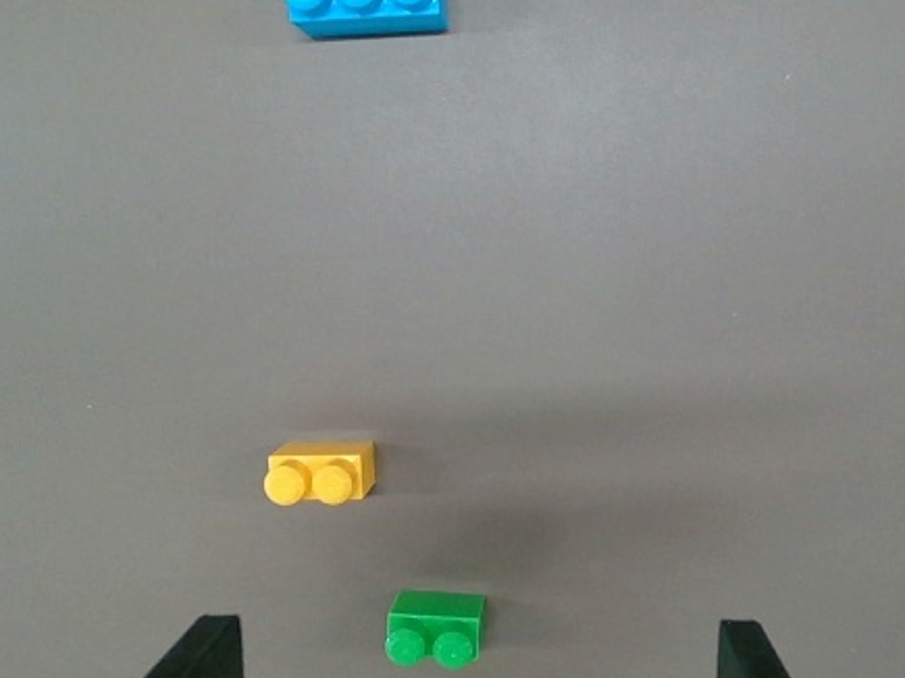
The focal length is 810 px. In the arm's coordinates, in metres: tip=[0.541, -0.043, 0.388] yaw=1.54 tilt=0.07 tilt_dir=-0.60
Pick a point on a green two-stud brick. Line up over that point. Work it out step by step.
Green two-stud brick: at (433, 624)
Spot straight below the gripper: (543, 337)
Offset right in the image ≈ -0.075 m
Offset up in the image ≈ -0.186 m
Image right, in the arm's axes = (cos(yaw), sin(yaw)) = (cos(1.54), sin(1.54)) = (0.031, 1.000)
Image up, in the arm's axes = (-sin(yaw), cos(yaw)) = (-1.000, 0.031)
Move = offset right × image right + offset up × image up = -0.075 × (0.031, 1.000) + (-0.186) × (-1.000, 0.031) = (0.184, -0.081) m
Target = tip + move = (0.541, -0.043) + (0.184, -0.081) = (0.725, -0.124) m
Distance to move = √(0.184² + (-0.081)²) = 0.201 m
Already lined up (within 0.02 m)? 0.201 ≥ 0.02, so no
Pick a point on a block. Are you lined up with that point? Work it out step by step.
Block: at (350, 1)
Spot straight below the gripper: (543, 337)
Offset right in the image ≈ -0.110 m
Offset up in the image ≈ 0.215 m
Image right, in the arm's axes = (cos(yaw), sin(yaw)) = (cos(1.54), sin(1.54)) = (0.031, 1.000)
Image up, in the arm's axes = (-sin(yaw), cos(yaw)) = (-1.000, 0.031)
Move = offset right × image right + offset up × image up = -0.110 × (0.031, 1.000) + 0.215 × (-1.000, 0.031) = (-0.218, -0.103) m
Target = tip + move = (0.541, -0.043) + (-0.218, -0.103) = (0.323, -0.146) m
Distance to move = √((-0.218)² + (-0.103)²) = 0.241 m
Lined up (within 0.02 m)? 0.241 ≥ 0.02, so no
